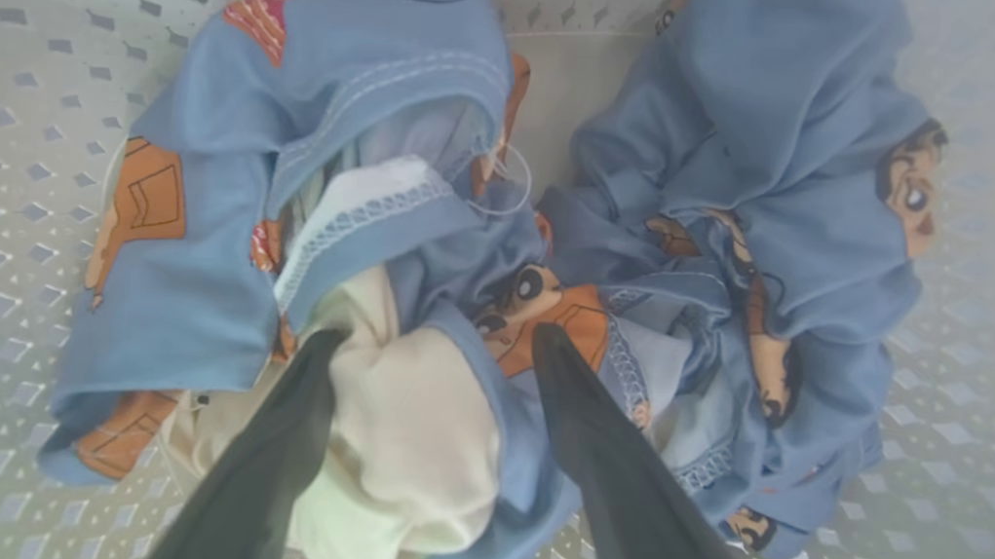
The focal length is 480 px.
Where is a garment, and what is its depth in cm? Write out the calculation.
Pixel: (745, 208)
Edges: (607, 110), (905, 313)
Span in pixels = sqrt((905 - 607)^2 + (313 - 110)^2) = 361 px
Real span: about 9.5 cm
Depth = focal length * real span / span in pixels = 480 * 9.5 / 361 = 12.6 cm
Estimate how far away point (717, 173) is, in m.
0.126
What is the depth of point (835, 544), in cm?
14.7
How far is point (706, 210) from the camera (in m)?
0.128
